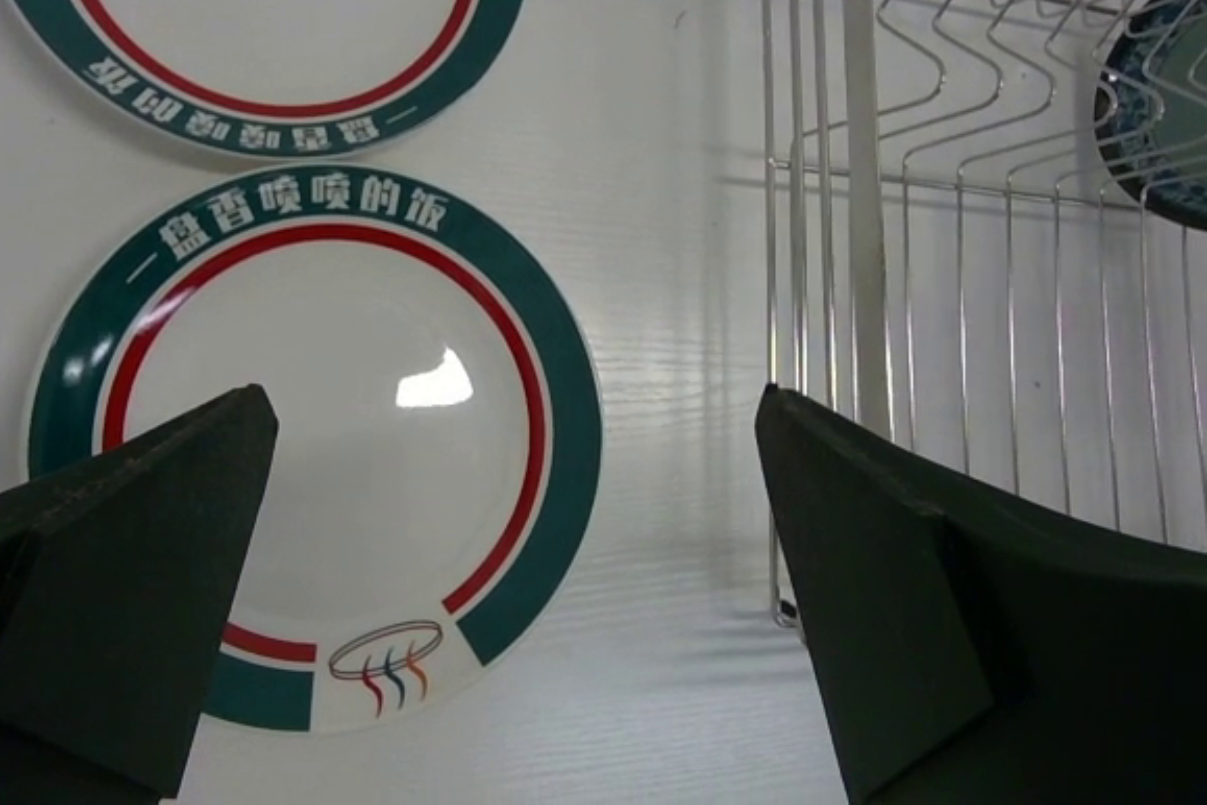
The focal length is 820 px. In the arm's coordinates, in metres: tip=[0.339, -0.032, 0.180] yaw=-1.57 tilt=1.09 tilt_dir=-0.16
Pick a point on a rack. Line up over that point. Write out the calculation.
Rack: at (978, 299)
Going straight down, the gripper lands at: (398, 437)
Error right in the picture ≈ 0.283 m
Error up in the picture ≈ 0.066 m
Picture right, in the arm's axes = (cos(yaw), sin(yaw)) = (cos(-1.57), sin(-1.57)) = (0.001, -1.000)
Picture up, in the arm's axes = (-sin(yaw), cos(yaw)) = (1.000, 0.001)
Move = error right * picture right + error up * picture up = 0.283 * (0.001, -1.000) + 0.066 * (1.000, 0.001) = (0.066, -0.283) m
New position = tip + move = (0.339, -0.032) + (0.066, -0.283) = (0.405, -0.315) m
Distance to move = sqrt(0.066^2 + (-0.283)^2) = 0.291 m
Lined up before the move (within 0.02 m)? 0.291 >= 0.02, so no
